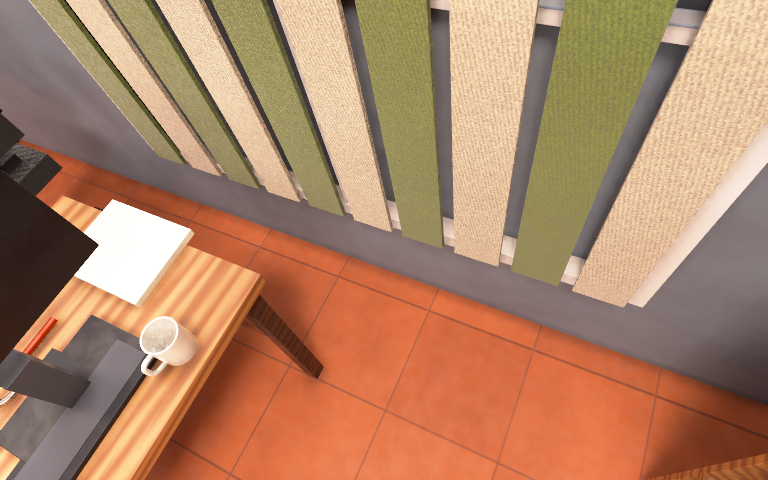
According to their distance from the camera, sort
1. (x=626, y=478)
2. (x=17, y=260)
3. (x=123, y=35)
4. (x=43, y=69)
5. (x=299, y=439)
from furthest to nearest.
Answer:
(x=43, y=69)
(x=299, y=439)
(x=626, y=478)
(x=123, y=35)
(x=17, y=260)

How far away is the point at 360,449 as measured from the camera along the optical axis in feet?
5.133

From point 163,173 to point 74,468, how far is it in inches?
57.12

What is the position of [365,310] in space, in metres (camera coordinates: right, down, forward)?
(-0.072, 0.276, 1.821)

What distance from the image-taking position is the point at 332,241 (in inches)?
74.71

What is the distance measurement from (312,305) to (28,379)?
1066 millimetres

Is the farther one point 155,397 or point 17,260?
point 155,397

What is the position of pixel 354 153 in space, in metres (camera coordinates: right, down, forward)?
(-0.073, -0.213, 1.146)

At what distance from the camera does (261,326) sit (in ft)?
4.131

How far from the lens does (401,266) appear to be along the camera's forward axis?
71.03 inches

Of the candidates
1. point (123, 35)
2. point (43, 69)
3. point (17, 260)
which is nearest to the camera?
point (17, 260)

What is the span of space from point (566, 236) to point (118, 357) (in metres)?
1.030

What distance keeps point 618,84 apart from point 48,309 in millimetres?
1310

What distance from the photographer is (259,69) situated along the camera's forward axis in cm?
103.2

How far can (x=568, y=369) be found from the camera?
5.258 feet

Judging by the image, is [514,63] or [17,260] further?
[17,260]

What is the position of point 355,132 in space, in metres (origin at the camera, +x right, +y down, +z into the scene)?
(-0.066, -0.248, 1.072)

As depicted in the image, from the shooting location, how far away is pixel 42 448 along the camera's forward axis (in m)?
0.939

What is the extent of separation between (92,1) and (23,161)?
92.2cm

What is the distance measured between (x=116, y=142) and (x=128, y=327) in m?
1.274

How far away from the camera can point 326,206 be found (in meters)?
1.465

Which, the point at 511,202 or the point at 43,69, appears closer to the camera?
the point at 511,202

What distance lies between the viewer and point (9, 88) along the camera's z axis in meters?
2.045
